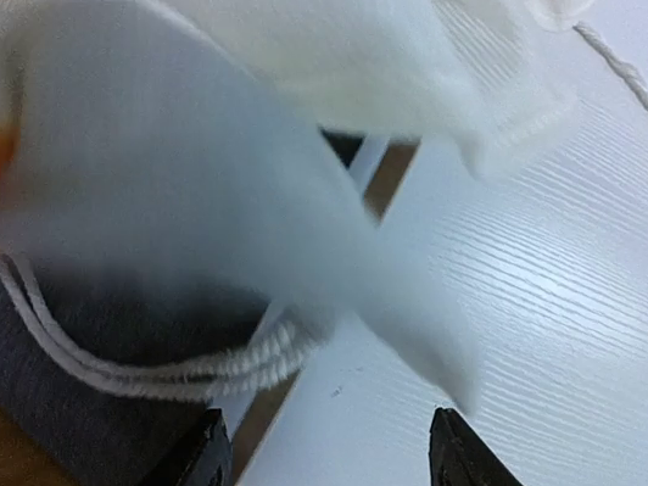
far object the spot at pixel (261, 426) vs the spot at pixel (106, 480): The spot at pixel (261, 426)
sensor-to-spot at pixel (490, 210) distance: 21.6 cm
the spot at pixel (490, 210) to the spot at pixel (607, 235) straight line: 7.9 cm
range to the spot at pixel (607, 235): 20.7 cm
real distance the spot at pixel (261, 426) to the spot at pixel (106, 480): 9.1 cm
